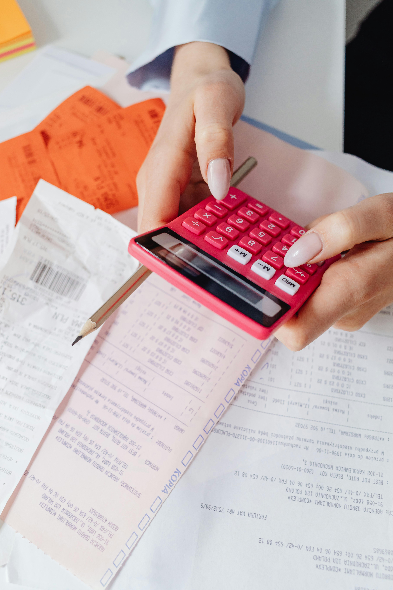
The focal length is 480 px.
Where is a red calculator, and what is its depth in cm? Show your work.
Location: (233, 260)
Edge pixels: (139, 235), (314, 290)
Size in pixels = √((314 − 139)² + (290 − 235)²) = 183 px
True size ≈ 10.7 cm
Distance = focal length × true size / size in pixels = 480 × 10.7 / 183 = 28.1 cm
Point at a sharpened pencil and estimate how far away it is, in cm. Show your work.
Location: (143, 274)
Edge pixels: (72, 344), (254, 159)
Size in pixels = √((254 − 72)² + (344 − 159)²) = 260 px
True size ≈ 15.3 cm
Distance = focal length × true size / size in pixels = 480 × 15.3 / 260 = 28.2 cm
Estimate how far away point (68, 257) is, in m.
0.35
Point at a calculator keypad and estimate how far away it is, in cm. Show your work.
Location: (250, 241)
Edge pixels: (195, 206), (307, 279)
Size in pixels = √((307 − 195)² + (279 − 206)²) = 134 px
True size ≈ 8.3 cm
Distance = focal length × true size / size in pixels = 480 × 8.3 / 134 = 29.7 cm
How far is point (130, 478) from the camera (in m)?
0.29
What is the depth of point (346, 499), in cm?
29.2
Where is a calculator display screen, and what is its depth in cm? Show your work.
Location: (214, 276)
Edge pixels: (146, 235), (280, 316)
Size in pixels = √((280 − 146)² + (316 − 235)²) = 157 px
True size ≈ 8.7 cm
Distance = focal length × true size / size in pixels = 480 × 8.7 / 157 = 26.6 cm
